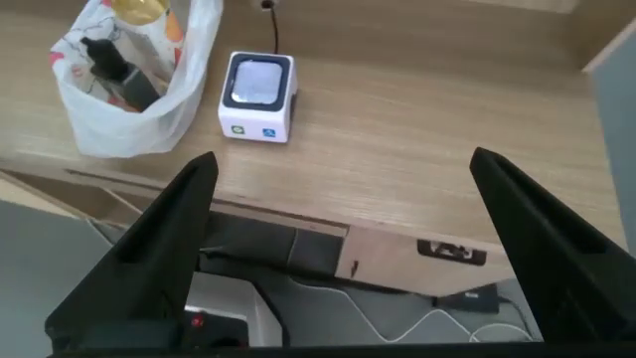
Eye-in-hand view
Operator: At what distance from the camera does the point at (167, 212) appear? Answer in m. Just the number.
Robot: 0.094
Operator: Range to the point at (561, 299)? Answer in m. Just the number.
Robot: 0.080
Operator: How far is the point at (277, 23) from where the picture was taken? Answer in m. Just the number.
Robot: 0.571
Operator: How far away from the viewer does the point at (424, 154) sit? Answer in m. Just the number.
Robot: 0.454
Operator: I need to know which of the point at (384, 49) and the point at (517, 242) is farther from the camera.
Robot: point at (384, 49)
